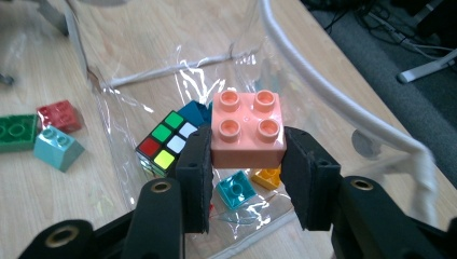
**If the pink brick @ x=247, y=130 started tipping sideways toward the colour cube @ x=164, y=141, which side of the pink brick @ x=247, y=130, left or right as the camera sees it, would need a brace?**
left

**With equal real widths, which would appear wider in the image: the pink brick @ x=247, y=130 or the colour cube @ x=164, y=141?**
the pink brick

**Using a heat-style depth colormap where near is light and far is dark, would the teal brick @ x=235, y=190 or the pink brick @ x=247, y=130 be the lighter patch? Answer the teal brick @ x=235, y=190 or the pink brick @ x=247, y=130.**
the pink brick

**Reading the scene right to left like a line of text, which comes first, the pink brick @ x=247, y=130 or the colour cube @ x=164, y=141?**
the pink brick

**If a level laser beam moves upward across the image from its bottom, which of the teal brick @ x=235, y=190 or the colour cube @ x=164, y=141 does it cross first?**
the teal brick

